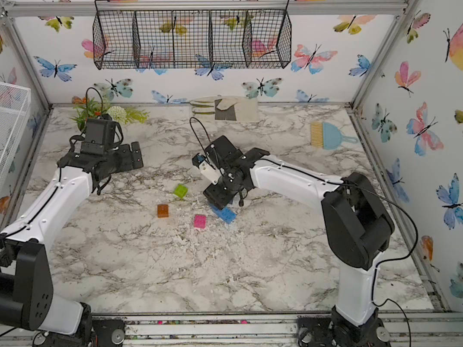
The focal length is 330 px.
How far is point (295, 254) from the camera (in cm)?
88.2
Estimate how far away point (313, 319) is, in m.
0.78
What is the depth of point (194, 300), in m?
0.81
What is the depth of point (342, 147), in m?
1.11
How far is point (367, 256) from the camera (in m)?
0.50
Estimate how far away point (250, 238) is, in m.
0.91
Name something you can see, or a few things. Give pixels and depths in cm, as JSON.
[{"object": "black wire basket", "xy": [263, 39], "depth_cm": 101.8}]
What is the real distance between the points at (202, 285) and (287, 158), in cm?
49.5
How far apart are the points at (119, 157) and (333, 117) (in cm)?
83.0
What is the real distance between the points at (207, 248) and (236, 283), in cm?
11.5
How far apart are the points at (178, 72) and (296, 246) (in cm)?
68.5
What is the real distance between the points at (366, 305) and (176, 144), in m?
0.70
